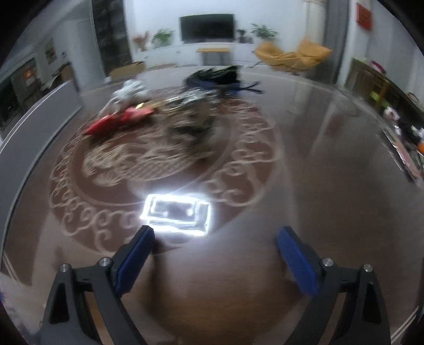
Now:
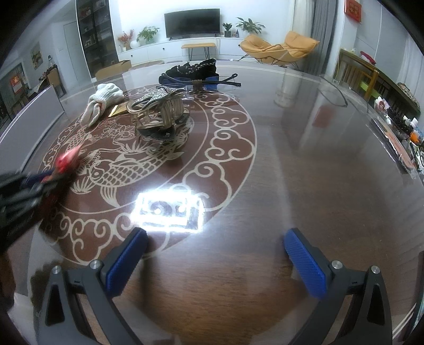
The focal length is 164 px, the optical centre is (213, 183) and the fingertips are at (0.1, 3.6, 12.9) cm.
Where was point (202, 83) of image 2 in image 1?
[226, 89]
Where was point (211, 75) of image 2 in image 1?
[234, 82]
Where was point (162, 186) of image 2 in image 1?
[193, 182]
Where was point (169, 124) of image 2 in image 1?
[200, 126]
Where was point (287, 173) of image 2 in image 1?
[299, 177]
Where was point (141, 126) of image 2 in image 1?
[170, 125]
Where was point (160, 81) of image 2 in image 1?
[186, 85]
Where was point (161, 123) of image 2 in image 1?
[192, 123]
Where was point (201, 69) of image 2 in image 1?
[225, 77]
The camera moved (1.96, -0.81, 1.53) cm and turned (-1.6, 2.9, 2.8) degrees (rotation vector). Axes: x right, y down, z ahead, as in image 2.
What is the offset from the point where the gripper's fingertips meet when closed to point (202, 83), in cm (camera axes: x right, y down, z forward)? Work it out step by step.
In image 1: (226, 89)
Lens distortion: too large to triangulate
Depth by eye ≈ 24.7 cm
Right of the camera ≈ -1.9 cm
Down from the camera ≈ -17.4 cm
From the fingertips = (right, down, depth) - fingertips = (-1.9, -17.4, 24.7) - (0.1, 3.6, 12.9) = (-2.0, -21.0, 11.8) cm
Is that point where the fingertips would close? no
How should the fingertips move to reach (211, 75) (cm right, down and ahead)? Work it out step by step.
In image 1: (234, 82)
Lens distortion: too large to triangulate
Depth by eye ≈ 25.3 cm
Right of the camera ≈ -0.4 cm
Down from the camera ≈ -19.6 cm
From the fingertips = (right, down, depth) - fingertips = (-0.4, -19.6, 25.3) - (0.1, 3.6, 12.9) = (-0.5, -23.2, 12.4) cm
Is that point where the fingertips would close? no
